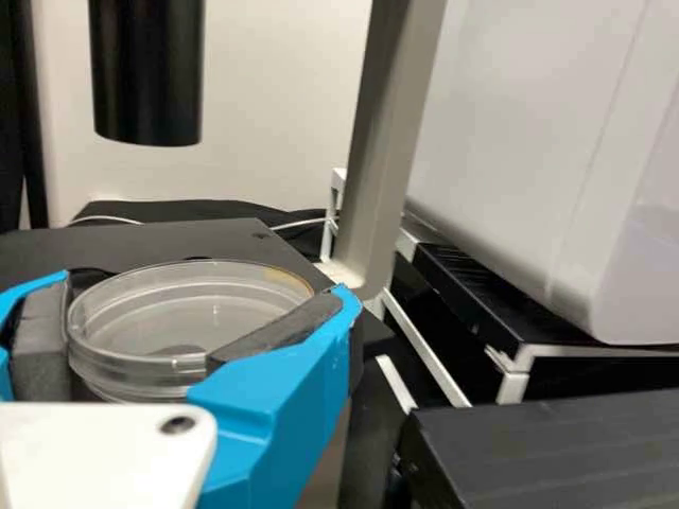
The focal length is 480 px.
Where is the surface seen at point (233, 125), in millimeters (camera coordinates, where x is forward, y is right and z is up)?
(1048, -223, 274)

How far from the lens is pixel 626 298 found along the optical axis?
0.285 metres

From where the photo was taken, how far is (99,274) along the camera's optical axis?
0.258m

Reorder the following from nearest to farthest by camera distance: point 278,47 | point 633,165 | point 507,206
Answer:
point 633,165
point 507,206
point 278,47

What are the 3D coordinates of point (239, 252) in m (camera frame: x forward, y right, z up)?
(0.297, -0.060, -0.001)

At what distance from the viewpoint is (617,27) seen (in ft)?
0.857

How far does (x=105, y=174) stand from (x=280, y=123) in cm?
39.0

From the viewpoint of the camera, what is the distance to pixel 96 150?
1005 mm

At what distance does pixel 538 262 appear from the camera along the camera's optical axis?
315 mm

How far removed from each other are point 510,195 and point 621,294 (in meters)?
0.099

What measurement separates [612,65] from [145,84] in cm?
24.3

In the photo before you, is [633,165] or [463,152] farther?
[463,152]

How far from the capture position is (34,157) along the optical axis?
0.979 m

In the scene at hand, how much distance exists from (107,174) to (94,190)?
4.4 centimetres

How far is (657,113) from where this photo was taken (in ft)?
0.787

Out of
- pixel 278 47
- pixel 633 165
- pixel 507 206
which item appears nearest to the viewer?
pixel 633 165

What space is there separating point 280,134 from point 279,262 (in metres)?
0.842

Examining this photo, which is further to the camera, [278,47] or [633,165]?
[278,47]

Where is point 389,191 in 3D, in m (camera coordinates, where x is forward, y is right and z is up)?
(0.284, 0.032, 0.035)

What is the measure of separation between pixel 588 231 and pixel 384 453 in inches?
8.59

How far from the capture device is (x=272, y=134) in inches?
42.38

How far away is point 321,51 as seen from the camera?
103.2cm
